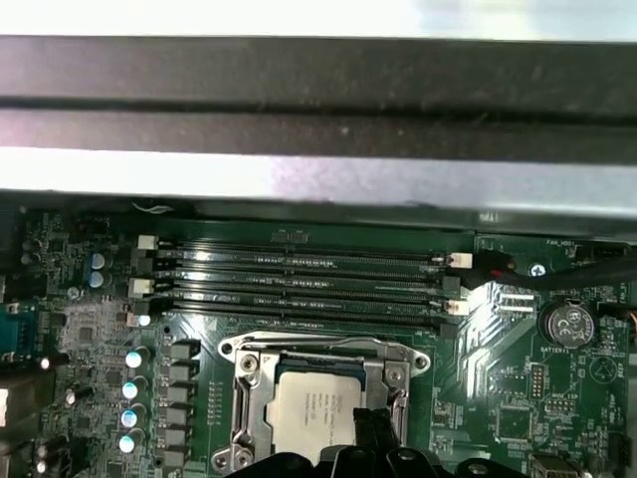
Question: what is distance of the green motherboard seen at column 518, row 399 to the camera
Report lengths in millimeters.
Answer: 185 mm

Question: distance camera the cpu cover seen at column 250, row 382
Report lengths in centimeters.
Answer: 19.1 cm

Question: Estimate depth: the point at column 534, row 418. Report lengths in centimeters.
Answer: 18.4 cm

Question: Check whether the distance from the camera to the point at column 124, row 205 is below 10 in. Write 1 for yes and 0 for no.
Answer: 1

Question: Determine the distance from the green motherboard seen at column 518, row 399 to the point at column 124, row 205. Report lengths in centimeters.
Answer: 20.8 cm

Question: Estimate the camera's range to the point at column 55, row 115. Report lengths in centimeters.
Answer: 4.7 cm

